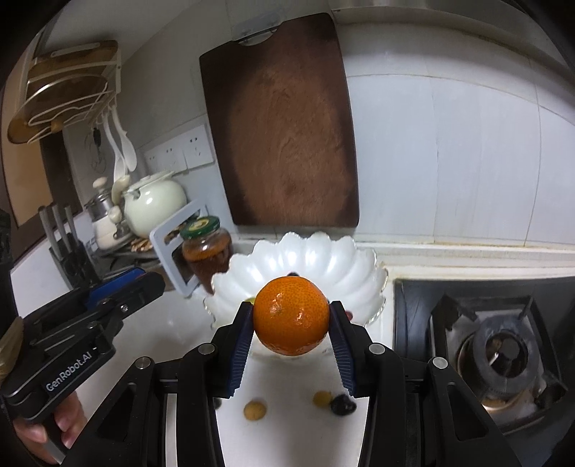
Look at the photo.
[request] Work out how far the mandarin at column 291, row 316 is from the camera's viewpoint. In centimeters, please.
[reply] 10.5
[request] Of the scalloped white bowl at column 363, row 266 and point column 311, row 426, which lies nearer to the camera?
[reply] point column 311, row 426
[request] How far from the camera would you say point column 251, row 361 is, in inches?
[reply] 11.5
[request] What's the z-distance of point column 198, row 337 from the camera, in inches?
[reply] 13.5
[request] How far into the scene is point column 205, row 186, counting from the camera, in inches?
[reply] 19.3
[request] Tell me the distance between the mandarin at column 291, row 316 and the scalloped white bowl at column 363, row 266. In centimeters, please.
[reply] 29.3
